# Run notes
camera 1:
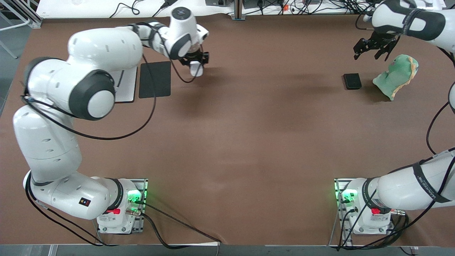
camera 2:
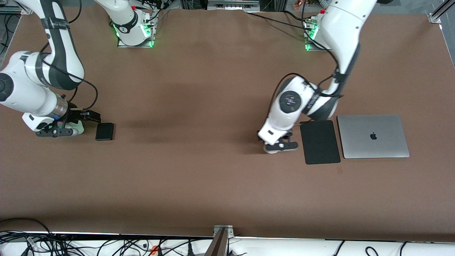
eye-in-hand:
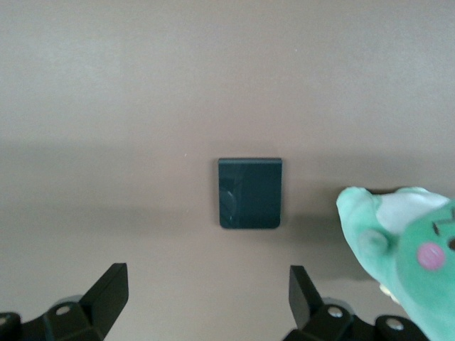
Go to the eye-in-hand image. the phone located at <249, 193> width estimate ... 72 mm
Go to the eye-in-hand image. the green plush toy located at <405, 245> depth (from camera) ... 203 mm
